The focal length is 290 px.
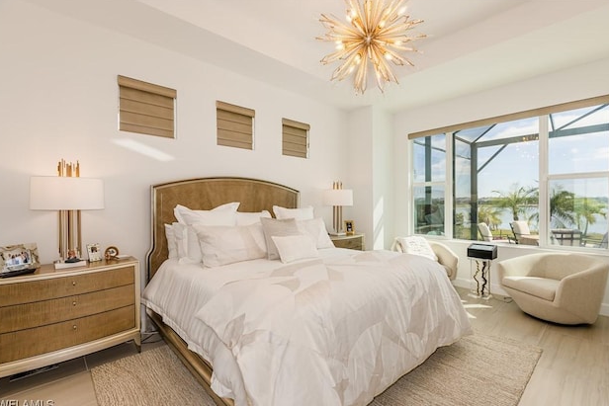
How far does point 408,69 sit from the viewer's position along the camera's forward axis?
12.0ft

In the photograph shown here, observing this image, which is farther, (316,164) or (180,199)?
(316,164)

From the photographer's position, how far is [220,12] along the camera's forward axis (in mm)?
2814

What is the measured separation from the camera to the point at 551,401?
1876 mm

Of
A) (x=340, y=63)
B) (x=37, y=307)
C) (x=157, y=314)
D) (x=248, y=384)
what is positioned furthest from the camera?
(x=340, y=63)

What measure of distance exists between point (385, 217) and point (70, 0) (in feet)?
15.1

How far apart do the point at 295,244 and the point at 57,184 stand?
1.86 m

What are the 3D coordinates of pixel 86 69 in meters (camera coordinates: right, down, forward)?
(-1.93, -1.18, 2.59)

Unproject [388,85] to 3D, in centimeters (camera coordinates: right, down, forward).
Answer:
(115, -161, 404)

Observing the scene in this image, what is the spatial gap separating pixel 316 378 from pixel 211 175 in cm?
259

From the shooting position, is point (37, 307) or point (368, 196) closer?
point (37, 307)

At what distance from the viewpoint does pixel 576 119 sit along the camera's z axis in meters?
3.60

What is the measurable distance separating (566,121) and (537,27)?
1581 mm

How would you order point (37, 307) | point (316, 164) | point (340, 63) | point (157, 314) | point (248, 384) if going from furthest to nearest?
point (316, 164) > point (340, 63) > point (157, 314) > point (37, 307) > point (248, 384)

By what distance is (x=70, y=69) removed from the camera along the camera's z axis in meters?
2.52

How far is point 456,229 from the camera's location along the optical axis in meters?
4.65

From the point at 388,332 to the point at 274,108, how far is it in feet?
10.5

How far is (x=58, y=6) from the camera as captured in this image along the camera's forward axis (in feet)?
7.86

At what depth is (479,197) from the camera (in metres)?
4.42

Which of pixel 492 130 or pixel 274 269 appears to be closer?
pixel 274 269

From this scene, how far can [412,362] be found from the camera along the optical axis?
2004 millimetres

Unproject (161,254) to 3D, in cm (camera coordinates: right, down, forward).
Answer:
(-141, 51, 288)

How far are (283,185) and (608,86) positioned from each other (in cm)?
394
